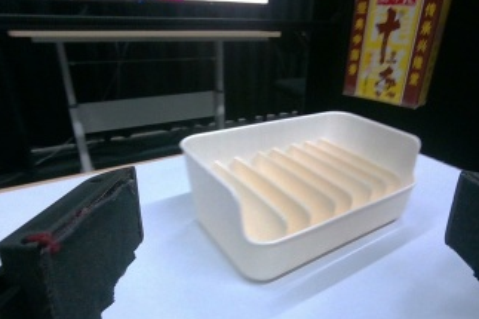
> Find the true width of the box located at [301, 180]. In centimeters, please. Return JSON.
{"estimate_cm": 24.0}
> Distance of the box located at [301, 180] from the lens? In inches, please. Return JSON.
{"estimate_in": 12.4}
